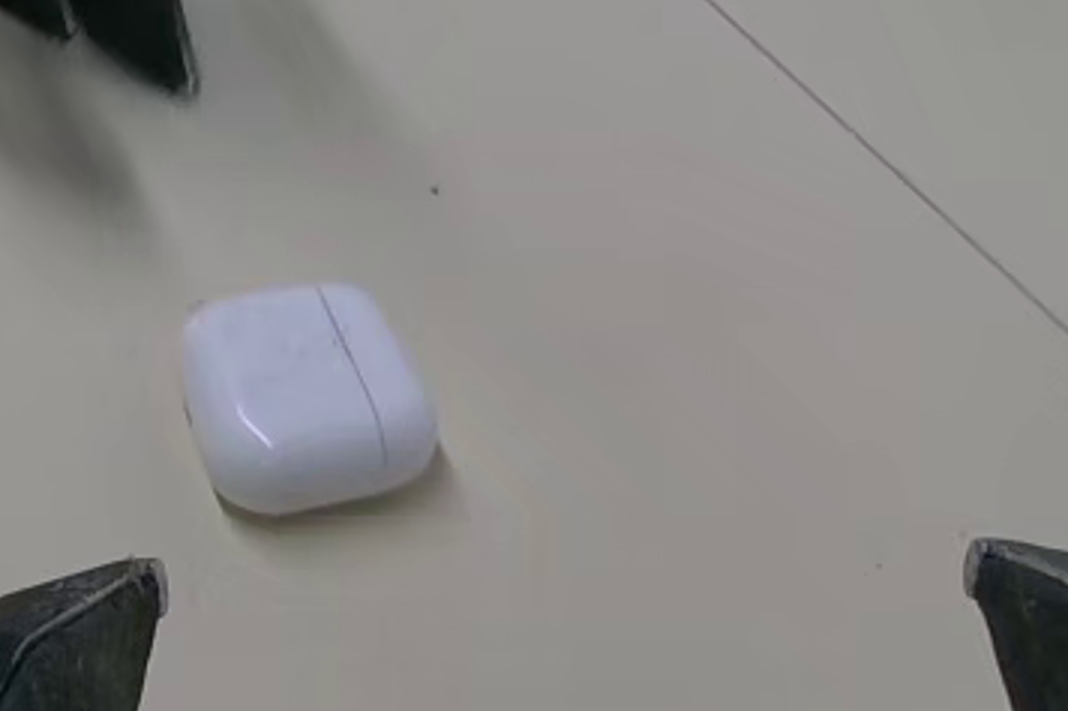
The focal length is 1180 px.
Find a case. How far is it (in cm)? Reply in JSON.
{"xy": [304, 394], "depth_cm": 22.6}
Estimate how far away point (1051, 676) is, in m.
0.090
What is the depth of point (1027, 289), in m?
0.325
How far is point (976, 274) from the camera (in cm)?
32.7
